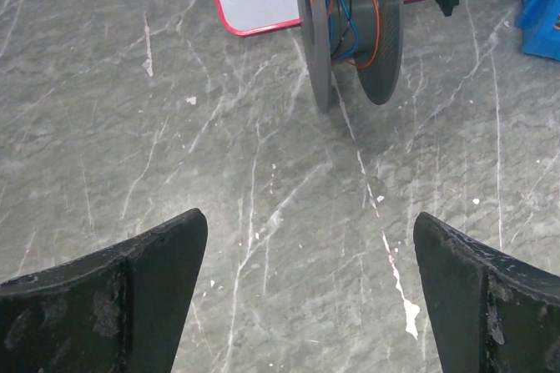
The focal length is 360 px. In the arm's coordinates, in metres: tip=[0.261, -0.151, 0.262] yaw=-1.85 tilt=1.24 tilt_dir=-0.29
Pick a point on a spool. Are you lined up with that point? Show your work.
Spool: pixel (350, 2)
Where the gripper would land if it went straight down: (306, 273)
Error right in the image ≈ 0.033 m
Error up in the image ≈ 0.231 m
Image right, in the arm's axes = (cos(yaw), sin(yaw)) = (cos(-1.85), sin(-1.85)) = (-0.276, -0.961)
Image up, in the arm's axes = (-sin(yaw), cos(yaw)) = (0.961, -0.276)
Move = error right · image right + error up · image up = 0.033 · (-0.276, -0.961) + 0.231 · (0.961, -0.276) = (0.213, -0.095) m
Target = tip + move = (0.261, -0.151) + (0.213, -0.095) = (0.474, -0.246) m
Length of the move = √(0.213² + (-0.095)²) = 0.233 m
Lined up (within 0.02 m)? 0.233 ≥ 0.02, so no
